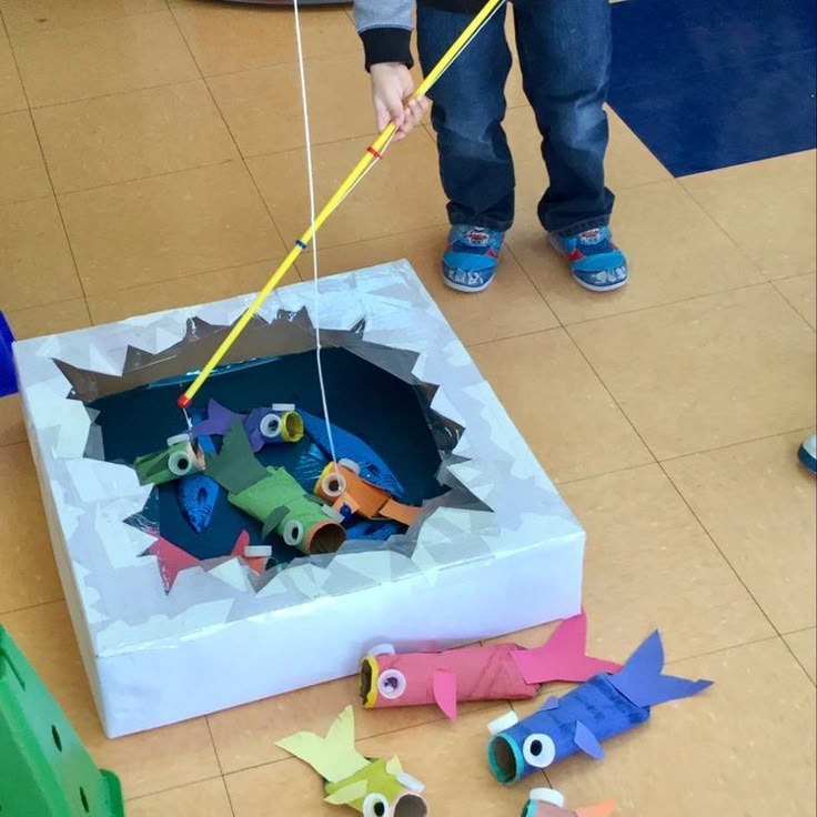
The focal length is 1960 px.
1. For the blue sneaker at pixel (593, 259), is its width over 0.5 feet? True or false?
False.
2. How wide is the white cardboard box from the gripper's point of view in feet? Answer in a sentence.
I'd say 1.7 feet.
3. Tell me the actual length of the craft fish toy at pixel (477, 671). In feet, please. Tell me briefly.
Best guess, 0.9 feet.
